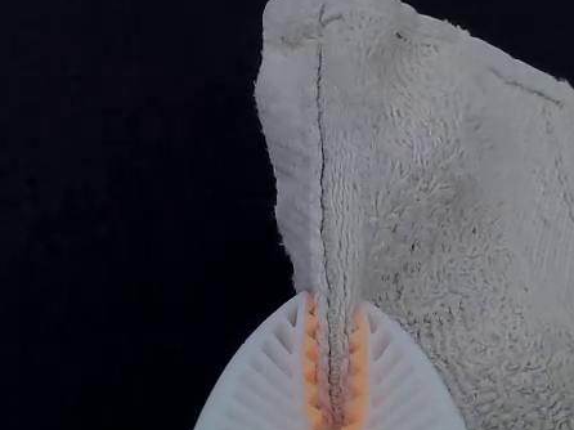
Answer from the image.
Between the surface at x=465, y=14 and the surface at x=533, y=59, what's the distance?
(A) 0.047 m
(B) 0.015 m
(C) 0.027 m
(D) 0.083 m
(C) 0.027 m

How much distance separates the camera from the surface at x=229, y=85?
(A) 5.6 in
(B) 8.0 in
(B) 8.0 in

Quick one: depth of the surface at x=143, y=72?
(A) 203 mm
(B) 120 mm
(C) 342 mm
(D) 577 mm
(A) 203 mm

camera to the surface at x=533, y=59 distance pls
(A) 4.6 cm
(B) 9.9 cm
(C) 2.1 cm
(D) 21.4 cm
(D) 21.4 cm

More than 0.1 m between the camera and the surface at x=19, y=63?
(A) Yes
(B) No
(A) Yes

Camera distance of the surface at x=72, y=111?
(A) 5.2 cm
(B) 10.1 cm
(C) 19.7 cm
(C) 19.7 cm

